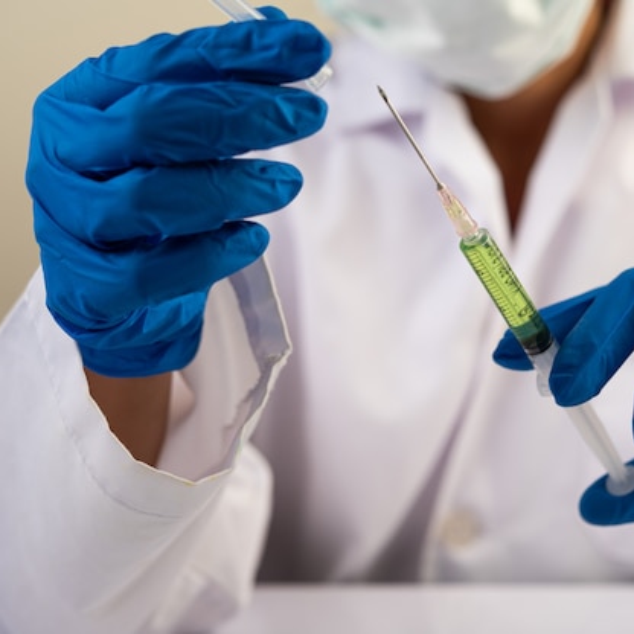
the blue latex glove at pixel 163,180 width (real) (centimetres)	8.9
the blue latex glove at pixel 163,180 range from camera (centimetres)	46.3
